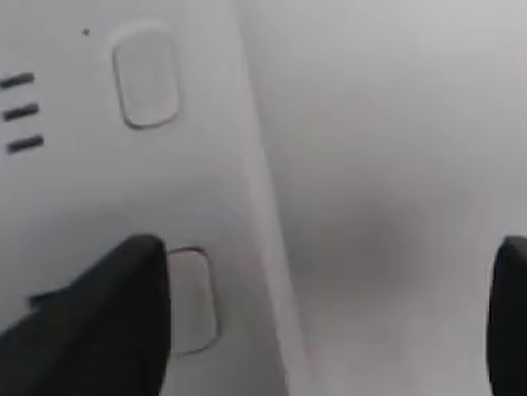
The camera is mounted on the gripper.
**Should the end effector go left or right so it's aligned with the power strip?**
The power strip? left.

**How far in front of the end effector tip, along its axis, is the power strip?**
Around 4.0 cm to go.

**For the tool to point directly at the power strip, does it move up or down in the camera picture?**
I'd say up.

